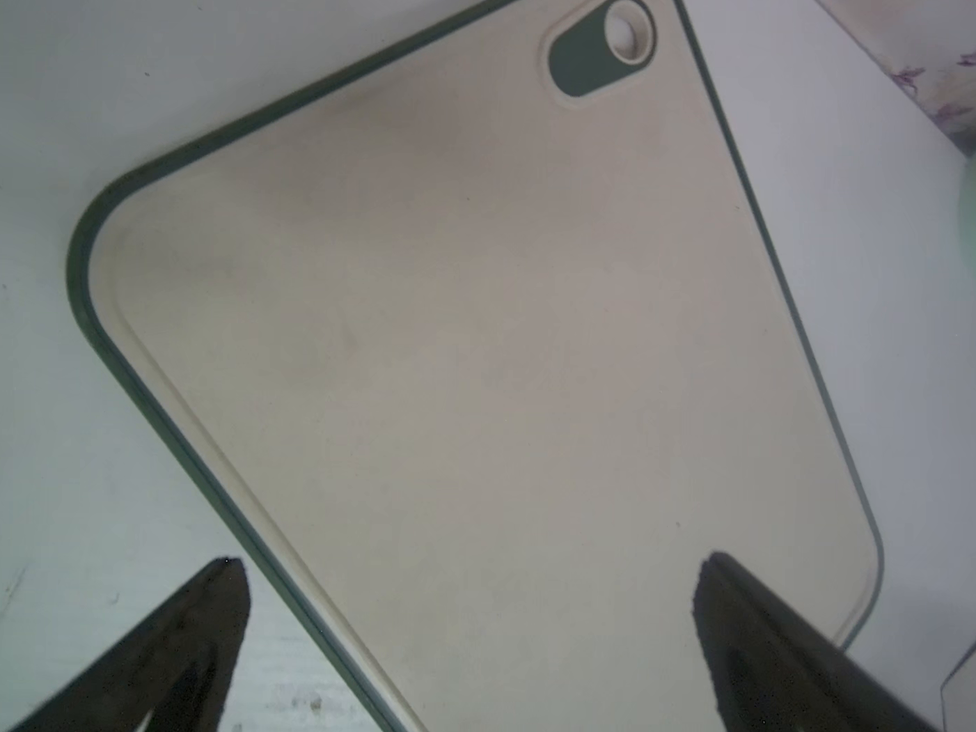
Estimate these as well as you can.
Query: In the image from the wrist camera, what shift lines the gripper up on the cutting board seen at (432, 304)?
Result: Left 1.8 centimetres and up 0.2 centimetres.
